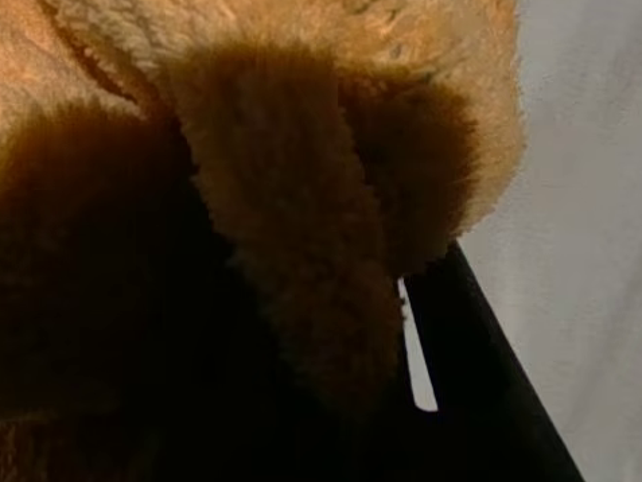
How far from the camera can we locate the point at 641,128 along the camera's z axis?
17.8cm

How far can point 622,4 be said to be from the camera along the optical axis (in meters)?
0.176

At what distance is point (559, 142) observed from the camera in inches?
6.82

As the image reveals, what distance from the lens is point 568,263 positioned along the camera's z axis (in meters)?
0.175

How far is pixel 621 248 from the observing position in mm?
177

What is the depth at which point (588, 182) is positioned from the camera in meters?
0.175

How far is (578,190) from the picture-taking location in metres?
0.175

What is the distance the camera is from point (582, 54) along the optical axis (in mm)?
174

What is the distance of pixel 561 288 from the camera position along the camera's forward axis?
17.4 cm
